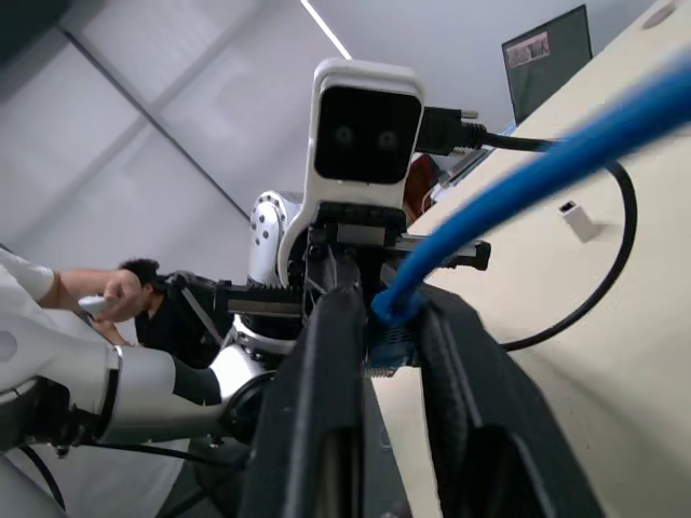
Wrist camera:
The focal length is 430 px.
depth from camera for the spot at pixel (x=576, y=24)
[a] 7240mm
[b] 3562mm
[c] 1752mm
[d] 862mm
[d]
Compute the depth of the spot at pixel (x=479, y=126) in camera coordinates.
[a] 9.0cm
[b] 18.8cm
[b]
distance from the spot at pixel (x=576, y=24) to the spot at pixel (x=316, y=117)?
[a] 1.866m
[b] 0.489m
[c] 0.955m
[c]
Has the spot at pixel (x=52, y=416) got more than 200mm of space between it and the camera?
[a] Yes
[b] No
[a]
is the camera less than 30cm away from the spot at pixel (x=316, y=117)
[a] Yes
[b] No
[a]
